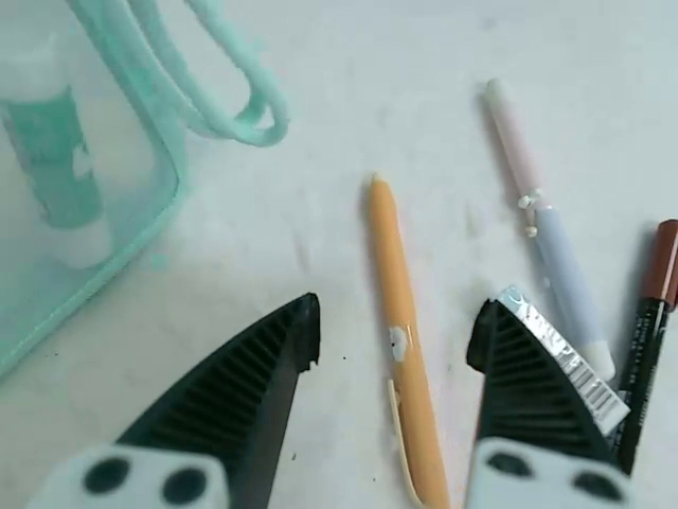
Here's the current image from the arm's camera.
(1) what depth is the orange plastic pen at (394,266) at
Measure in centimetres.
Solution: Somewhere near 20.0 cm.
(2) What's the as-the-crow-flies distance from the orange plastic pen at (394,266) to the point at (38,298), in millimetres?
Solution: Around 143 mm, point to point.
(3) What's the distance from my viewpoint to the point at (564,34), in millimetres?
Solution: About 262 mm.
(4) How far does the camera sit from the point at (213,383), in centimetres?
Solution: That's 9.9 cm.
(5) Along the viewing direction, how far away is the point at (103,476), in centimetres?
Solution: That's 7.2 cm.
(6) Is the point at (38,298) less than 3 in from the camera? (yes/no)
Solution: No
